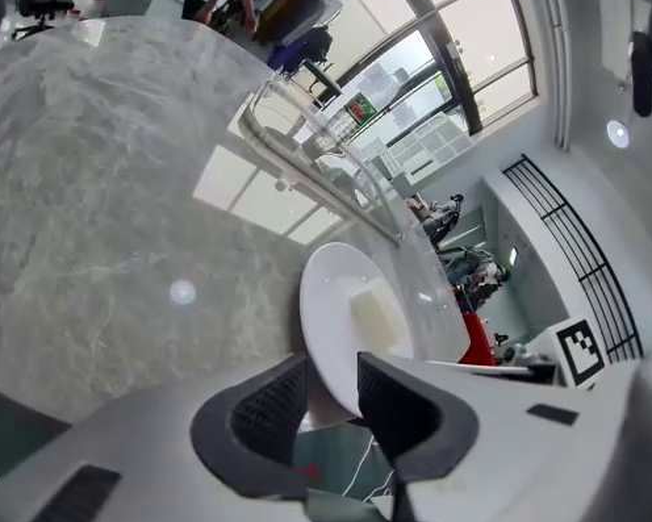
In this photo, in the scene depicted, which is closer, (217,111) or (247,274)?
(247,274)

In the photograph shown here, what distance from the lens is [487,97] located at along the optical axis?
8.195 feet

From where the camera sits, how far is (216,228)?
0.110 meters

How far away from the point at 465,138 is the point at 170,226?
3.492 m

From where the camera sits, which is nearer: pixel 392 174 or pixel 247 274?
pixel 247 274

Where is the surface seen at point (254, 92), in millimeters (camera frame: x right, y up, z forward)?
(-109, 250, 232)

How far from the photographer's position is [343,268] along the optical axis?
0.159 m

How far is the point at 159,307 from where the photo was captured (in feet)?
0.233

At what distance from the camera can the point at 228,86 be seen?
0.616ft

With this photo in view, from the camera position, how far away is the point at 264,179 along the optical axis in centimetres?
16.5

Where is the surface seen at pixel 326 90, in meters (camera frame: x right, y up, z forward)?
(-0.010, 2.608, 2.438)

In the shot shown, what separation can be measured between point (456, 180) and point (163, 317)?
5.306 metres

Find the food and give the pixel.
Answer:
(376, 314)

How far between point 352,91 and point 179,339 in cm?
373.5

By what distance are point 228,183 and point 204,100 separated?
11.4 centimetres

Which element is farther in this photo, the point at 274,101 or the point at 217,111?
the point at 274,101

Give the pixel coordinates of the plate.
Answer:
[333, 317]

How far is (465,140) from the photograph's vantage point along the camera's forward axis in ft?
7.302

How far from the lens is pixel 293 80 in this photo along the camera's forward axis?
222.7cm
